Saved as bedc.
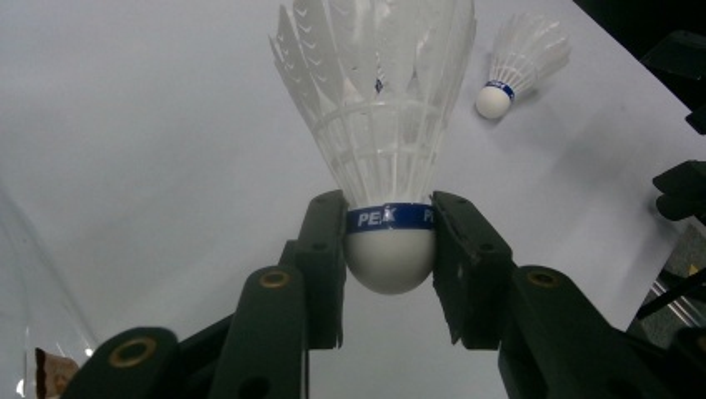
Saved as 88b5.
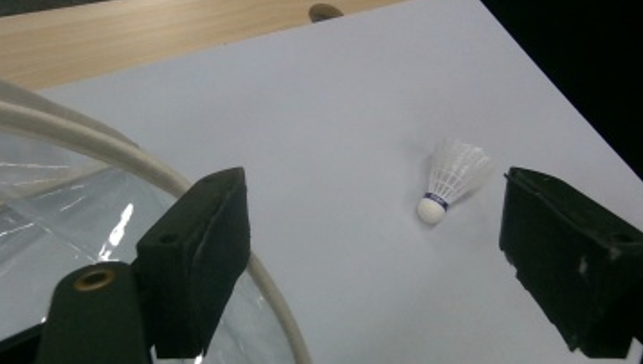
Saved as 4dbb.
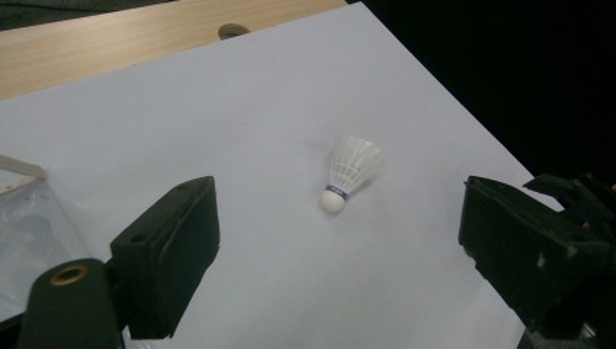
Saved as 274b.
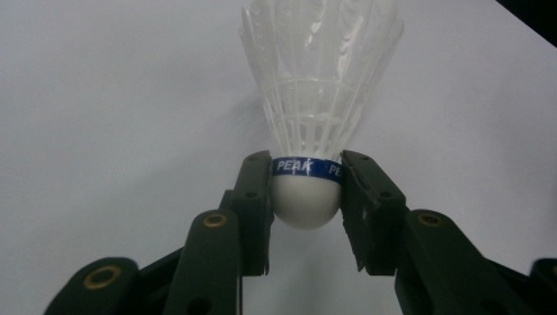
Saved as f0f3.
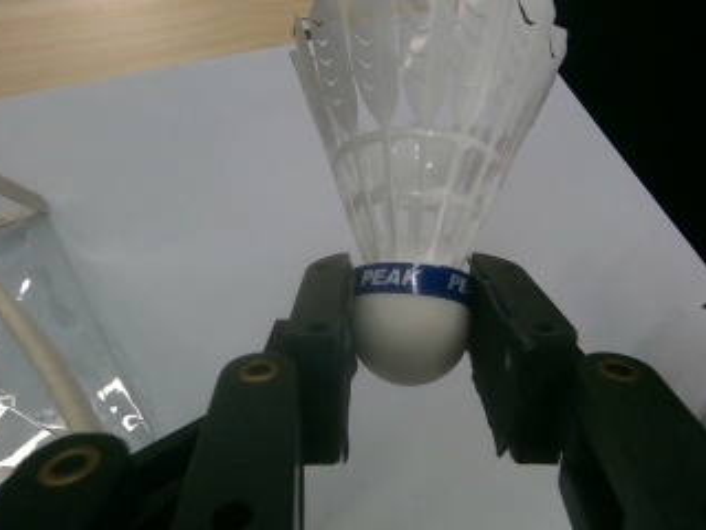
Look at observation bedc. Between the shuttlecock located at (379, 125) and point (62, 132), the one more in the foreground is the shuttlecock located at (379, 125).
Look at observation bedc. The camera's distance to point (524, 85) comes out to 28.7 centimetres.
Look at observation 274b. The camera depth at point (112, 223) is 11.2 centimetres.
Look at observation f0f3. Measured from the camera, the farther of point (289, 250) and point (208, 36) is point (208, 36).
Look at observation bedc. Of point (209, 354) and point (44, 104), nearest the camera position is point (209, 354).
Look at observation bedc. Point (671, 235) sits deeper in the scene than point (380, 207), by 22.5 centimetres.
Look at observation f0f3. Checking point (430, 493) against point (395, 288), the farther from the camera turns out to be point (430, 493).
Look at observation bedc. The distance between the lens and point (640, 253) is 28.7 centimetres.
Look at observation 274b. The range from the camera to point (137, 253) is 11.0 centimetres.
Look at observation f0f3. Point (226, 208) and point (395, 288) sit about 26.8 centimetres from each other.
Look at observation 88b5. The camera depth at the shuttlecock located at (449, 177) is 35.9 centimetres.
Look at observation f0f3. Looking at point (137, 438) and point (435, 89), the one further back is point (137, 438).
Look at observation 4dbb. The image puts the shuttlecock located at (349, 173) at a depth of 32.7 centimetres.
